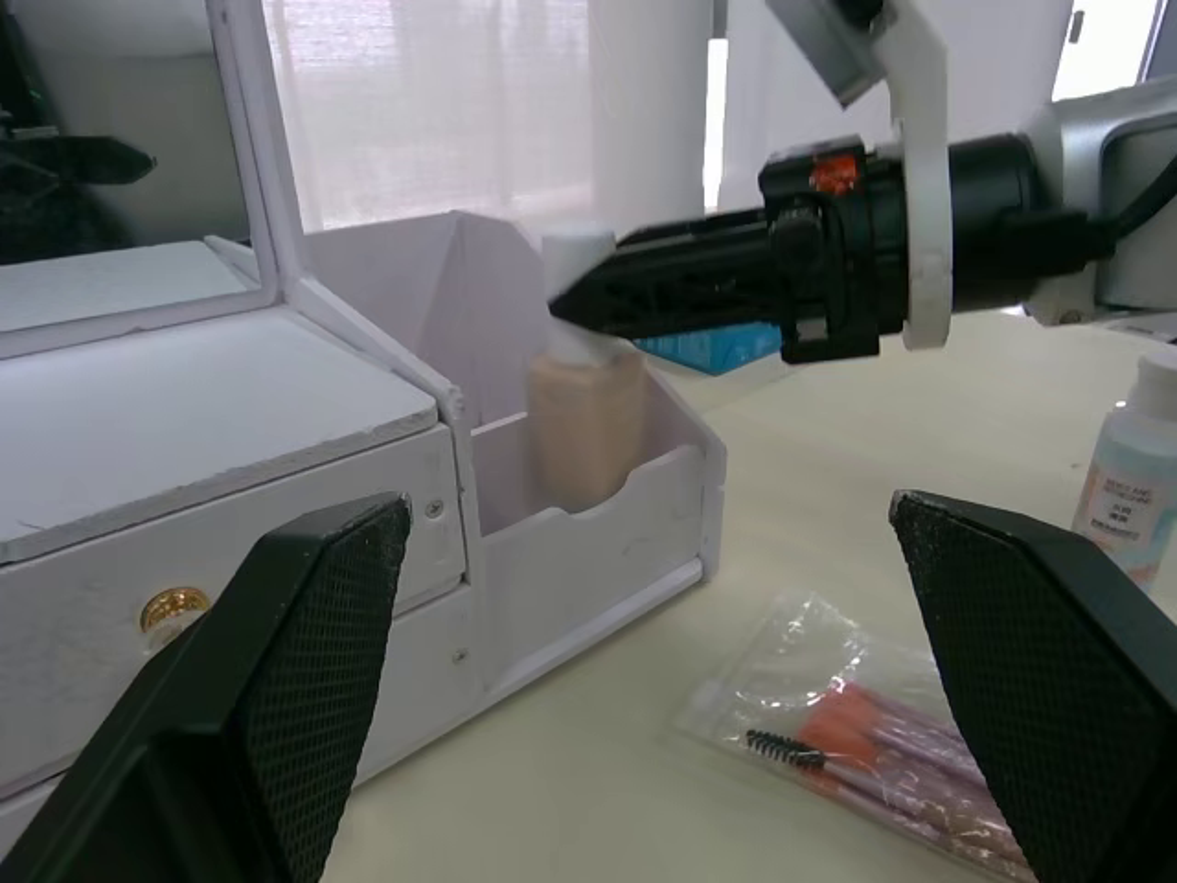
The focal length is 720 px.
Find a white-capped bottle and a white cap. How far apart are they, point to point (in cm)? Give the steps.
White-capped bottle: pixel (1126, 516), depth ≈ 27.4 cm
White cap: pixel (1154, 394), depth ≈ 25.5 cm
Gap across the image ≈ 4.6 cm
Depth gap = 27.4 − 25.5 = 1.9 cm
Total distance = √(gap across the image² + depth gap²) = √(4.6² + 1.9²) = 5.0 cm
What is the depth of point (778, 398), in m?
0.489
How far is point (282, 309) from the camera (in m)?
0.278
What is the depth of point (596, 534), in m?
0.253
